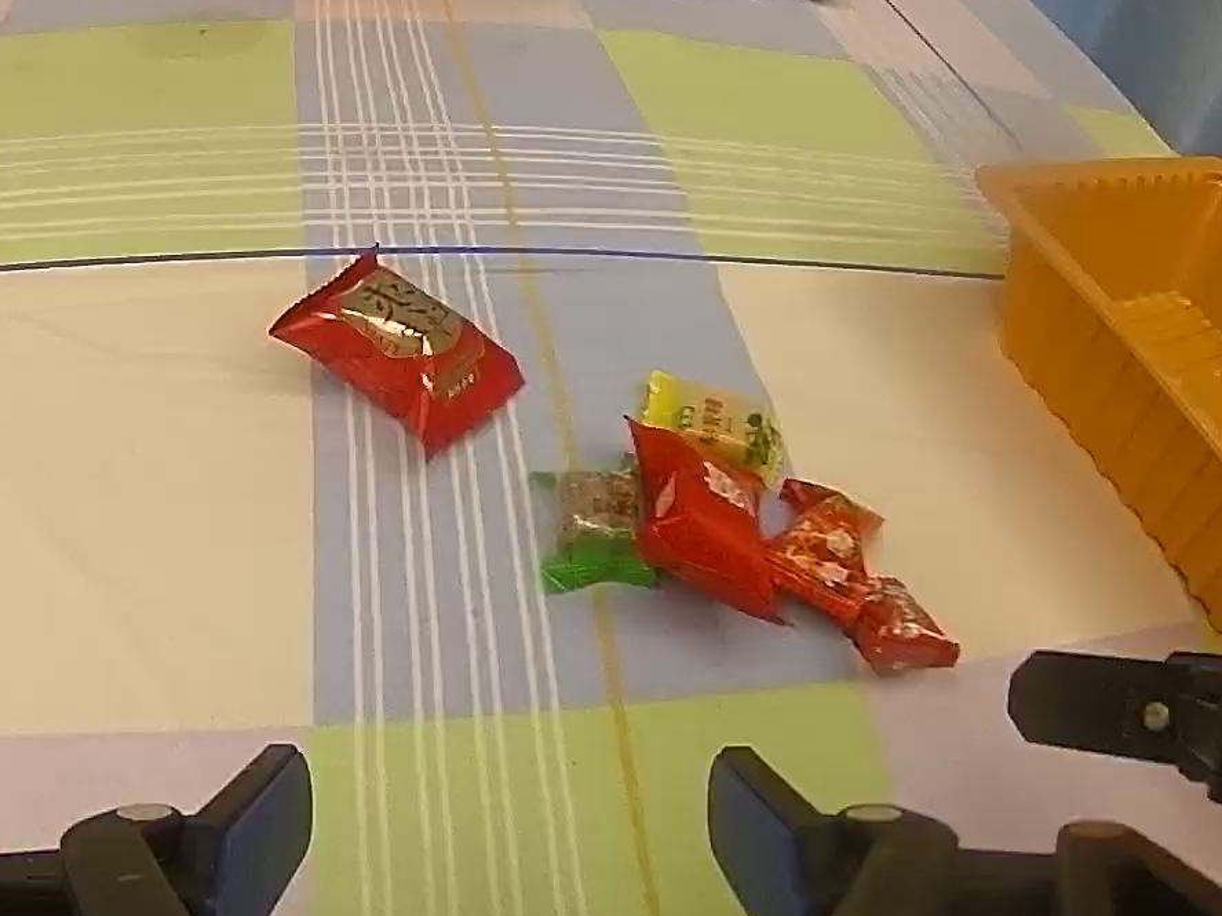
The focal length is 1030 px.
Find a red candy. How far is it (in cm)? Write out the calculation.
Pixel: (368, 325)
Opposite edges: (318, 287), (485, 416)
Apparent size = √((485 - 318)² + (416 - 287)²) = 211 px
True size ≈ 6.1 cm
Distance = focal length × true size / apparent size = 1030 × 6.1 / 211 = 29.8 cm
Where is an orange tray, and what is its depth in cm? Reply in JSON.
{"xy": [1171, 313], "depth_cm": 41.2}
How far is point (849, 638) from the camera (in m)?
0.274
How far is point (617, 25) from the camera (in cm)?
47.6
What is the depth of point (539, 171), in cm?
38.6
